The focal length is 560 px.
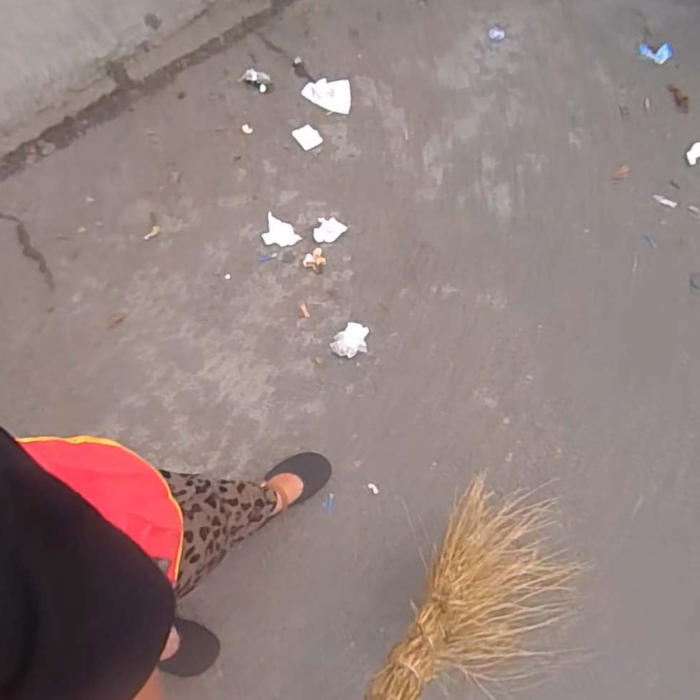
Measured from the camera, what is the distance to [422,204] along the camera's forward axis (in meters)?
1.423

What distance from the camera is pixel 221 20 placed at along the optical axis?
1681 millimetres

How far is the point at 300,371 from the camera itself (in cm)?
129.0

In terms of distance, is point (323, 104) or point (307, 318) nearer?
point (307, 318)

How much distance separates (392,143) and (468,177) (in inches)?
9.37

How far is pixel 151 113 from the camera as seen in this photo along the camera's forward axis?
1.583m

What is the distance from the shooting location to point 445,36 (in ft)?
5.341

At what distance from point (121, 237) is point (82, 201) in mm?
171

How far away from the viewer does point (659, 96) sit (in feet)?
5.146

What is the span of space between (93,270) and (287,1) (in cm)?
102.1

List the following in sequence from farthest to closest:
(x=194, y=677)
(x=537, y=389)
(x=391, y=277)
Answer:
(x=391, y=277) > (x=537, y=389) > (x=194, y=677)

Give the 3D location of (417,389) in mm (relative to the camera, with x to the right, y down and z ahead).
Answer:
(154, 88, 1278)

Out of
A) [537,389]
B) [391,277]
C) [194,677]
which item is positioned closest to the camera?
[194,677]

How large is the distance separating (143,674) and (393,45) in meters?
1.683

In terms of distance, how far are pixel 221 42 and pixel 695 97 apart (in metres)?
1.355

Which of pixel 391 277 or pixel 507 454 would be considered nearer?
pixel 507 454

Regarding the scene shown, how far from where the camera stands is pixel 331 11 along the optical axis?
1.672 metres

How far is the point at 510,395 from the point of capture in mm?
1270

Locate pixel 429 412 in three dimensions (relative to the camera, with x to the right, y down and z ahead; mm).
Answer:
(177, 137, 1262)

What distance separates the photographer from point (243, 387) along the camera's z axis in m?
1.278

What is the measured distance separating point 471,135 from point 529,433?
0.806 m

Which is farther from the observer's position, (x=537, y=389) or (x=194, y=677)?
(x=537, y=389)

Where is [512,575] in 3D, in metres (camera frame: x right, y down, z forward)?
(0.308, 0.426, 1.075)
